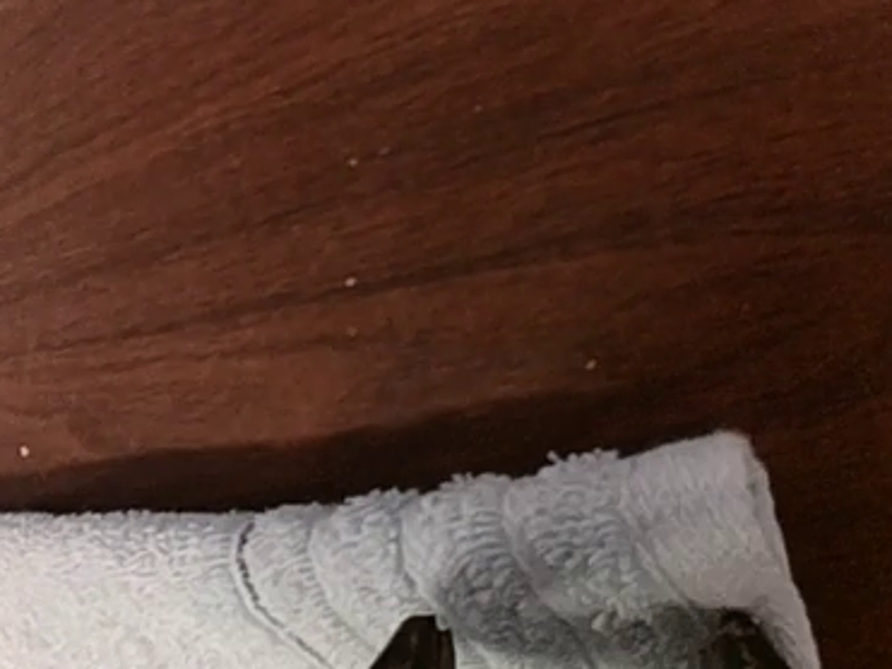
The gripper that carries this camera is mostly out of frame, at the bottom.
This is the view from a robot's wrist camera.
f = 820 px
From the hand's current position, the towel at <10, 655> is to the left.
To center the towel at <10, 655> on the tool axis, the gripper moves 5.5 inches left and 2.9 inches down.
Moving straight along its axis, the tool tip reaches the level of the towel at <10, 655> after 1.2 inches.
